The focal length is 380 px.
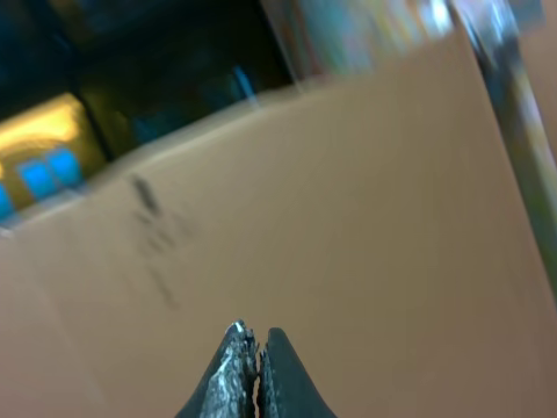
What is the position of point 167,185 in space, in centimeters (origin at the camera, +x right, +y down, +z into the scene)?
(-18.6, -4.0, 62.4)

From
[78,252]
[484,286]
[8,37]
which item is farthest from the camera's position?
[8,37]

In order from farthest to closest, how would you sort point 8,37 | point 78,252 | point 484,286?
point 8,37 → point 484,286 → point 78,252

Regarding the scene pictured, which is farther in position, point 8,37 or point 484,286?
point 8,37

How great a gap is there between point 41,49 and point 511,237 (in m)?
2.730

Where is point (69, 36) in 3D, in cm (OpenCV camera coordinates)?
(-132.4, -108.9, 230.8)

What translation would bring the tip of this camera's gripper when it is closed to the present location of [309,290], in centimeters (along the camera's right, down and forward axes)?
(5.6, 10.7, 55.9)

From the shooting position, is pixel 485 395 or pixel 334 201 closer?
pixel 334 201

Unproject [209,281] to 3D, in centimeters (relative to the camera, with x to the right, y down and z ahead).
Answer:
(-11.9, 12.5, 64.4)

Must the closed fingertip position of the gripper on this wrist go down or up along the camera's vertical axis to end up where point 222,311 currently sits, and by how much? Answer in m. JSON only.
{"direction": "down", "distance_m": 0.143}

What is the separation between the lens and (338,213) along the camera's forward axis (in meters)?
0.646

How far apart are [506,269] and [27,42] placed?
9.231ft

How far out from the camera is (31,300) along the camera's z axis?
24.83 inches

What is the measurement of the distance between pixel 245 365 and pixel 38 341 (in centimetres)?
72.8

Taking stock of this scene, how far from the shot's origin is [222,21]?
2.347m

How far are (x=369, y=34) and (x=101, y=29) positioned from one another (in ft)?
6.540

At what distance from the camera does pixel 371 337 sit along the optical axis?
2.187ft

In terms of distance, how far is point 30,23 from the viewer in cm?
227.9

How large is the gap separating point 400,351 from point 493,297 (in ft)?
0.618

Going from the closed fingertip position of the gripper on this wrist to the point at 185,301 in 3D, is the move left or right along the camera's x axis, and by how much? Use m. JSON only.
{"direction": "left", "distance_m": 0.158}

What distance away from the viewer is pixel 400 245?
65.6 centimetres

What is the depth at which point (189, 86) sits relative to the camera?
240.2 cm

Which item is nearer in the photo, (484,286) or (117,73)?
(484,286)

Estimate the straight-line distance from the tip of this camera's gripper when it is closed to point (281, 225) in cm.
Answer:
54.7

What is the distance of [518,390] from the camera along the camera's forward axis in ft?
2.275

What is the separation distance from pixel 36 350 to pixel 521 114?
912 millimetres

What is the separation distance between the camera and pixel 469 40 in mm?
629
